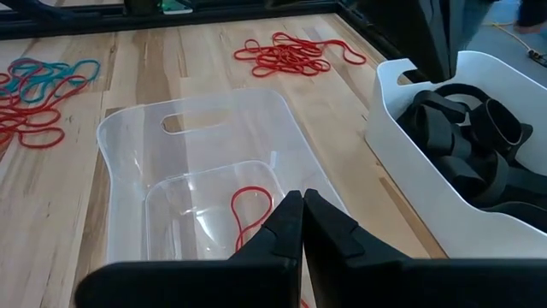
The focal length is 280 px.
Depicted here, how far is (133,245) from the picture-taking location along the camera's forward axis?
0.715ft

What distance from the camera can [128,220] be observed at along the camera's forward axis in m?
0.233

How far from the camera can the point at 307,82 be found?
384 mm

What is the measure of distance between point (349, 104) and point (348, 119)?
0.098 feet

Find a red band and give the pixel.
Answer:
(249,210)

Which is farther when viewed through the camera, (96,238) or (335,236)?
(96,238)

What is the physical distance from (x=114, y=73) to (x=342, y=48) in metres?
0.348

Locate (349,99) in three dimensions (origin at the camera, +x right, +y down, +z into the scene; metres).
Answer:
(0.093, -0.072, 0.362)

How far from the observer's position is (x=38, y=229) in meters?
0.224

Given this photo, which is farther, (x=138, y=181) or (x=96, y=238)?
(x=138, y=181)

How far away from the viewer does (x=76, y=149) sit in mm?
284

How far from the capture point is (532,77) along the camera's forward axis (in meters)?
2.144

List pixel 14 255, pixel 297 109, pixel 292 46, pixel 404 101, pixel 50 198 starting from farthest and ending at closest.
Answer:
pixel 292 46, pixel 297 109, pixel 404 101, pixel 50 198, pixel 14 255

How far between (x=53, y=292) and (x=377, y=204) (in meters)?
0.261

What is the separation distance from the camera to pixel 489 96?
28.8 cm

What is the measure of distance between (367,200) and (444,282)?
23.1 centimetres

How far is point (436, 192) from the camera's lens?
0.214 metres

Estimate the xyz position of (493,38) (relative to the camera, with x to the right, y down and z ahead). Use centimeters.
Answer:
(205.5, -111.6, 262.7)
